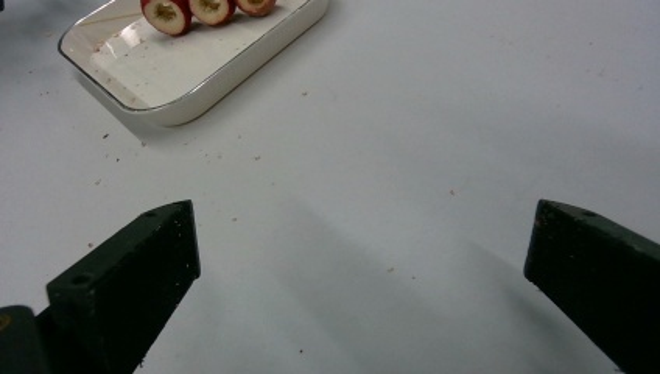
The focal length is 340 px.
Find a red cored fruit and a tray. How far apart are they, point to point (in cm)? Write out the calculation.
Red cored fruit: pixel (168, 14), depth ≈ 21.8 cm
Tray: pixel (159, 75), depth ≈ 20.7 cm
Difference across the image ≈ 4.4 cm
Depth difference = 21.8 − 20.7 = 1.1 cm
Straight-line distance = √(difference across the image² + depth difference²) = √(4.4² + 1.1²) = 4.5 cm
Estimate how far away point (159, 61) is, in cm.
21.6
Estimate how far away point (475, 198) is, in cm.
12.3
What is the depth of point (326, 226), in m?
0.129
